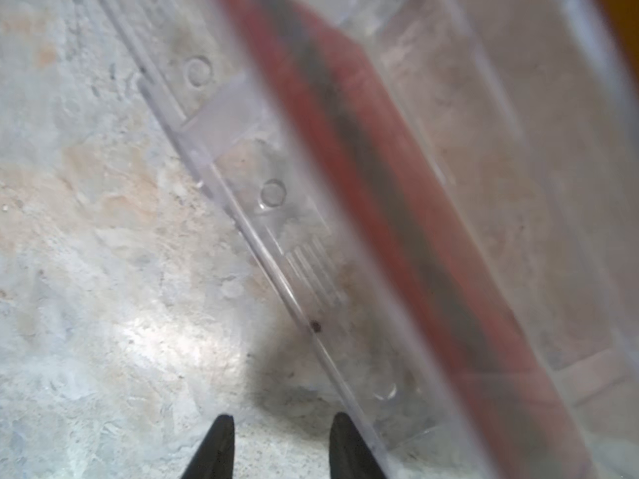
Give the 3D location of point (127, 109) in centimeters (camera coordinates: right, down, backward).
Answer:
(-5.7, -3.6, -9.1)

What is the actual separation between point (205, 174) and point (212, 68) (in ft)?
0.089

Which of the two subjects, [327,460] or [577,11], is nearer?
[577,11]

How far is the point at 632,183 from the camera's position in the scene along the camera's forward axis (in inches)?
3.65

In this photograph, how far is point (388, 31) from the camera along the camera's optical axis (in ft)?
0.287

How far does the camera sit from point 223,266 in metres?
0.098

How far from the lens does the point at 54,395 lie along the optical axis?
0.107 m

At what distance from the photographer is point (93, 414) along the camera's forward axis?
108 millimetres

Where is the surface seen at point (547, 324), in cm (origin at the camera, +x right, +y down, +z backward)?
(6.1, 2.2, -9.9)

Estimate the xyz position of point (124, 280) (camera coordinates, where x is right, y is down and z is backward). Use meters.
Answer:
(-0.063, 0.012, -0.100)

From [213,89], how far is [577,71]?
0.090 meters

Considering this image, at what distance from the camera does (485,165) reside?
9.2cm

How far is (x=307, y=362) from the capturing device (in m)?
0.102

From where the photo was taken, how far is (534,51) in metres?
0.087

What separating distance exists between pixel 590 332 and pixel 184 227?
11.7cm

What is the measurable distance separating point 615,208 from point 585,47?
3.7 cm

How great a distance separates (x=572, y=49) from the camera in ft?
0.287

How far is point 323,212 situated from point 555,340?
0.071m

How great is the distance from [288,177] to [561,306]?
8.0 centimetres
